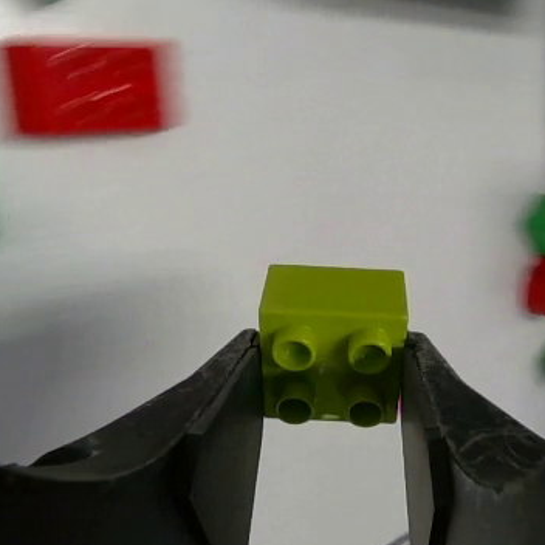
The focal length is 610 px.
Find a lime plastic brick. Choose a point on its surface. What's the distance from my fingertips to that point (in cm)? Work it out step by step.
Where the fingertips would meet: pixel (333, 345), depth ≈ 14.9 cm
Lime plastic brick: pixel (333, 324), depth ≈ 13.2 cm
Ahead = object depth − fingertip depth = 13.2 − 14.9 = -1.7 cm
Right of the fingertips ≈ 0.1 cm
Down from the fingertips ≈ -0.6 cm
Straight-line distance = √(ahead² + right² + down²) = √((-1.7)² + 0.1² + (-0.6)²) = 1.8 cm
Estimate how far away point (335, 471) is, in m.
0.36
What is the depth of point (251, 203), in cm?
28.3
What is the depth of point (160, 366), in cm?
26.8
